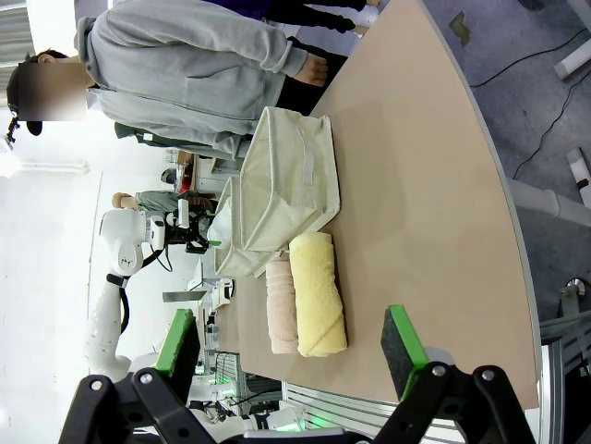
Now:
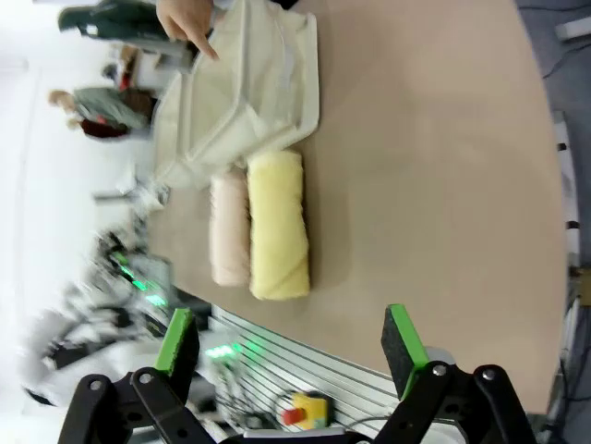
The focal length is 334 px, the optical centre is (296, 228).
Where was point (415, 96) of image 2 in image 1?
[402, 170]
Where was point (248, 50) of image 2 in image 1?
[276, 154]
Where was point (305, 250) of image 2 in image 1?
[339, 311]
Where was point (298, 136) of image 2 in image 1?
[325, 219]
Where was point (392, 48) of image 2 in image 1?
[383, 134]
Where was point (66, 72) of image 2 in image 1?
[127, 177]
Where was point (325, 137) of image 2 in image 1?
[347, 216]
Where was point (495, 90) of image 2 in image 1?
[454, 149]
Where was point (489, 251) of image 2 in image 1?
[468, 279]
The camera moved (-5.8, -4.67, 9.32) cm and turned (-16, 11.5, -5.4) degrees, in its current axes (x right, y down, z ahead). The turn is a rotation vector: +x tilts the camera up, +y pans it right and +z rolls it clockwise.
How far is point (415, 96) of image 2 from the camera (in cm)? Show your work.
In image 1: (402, 170)
Lens distortion: too large to triangulate
Estimated depth ≈ 33.0 cm
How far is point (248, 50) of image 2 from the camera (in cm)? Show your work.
In image 1: (276, 154)
Lens distortion: too large to triangulate
Estimated depth ≈ 40.1 cm
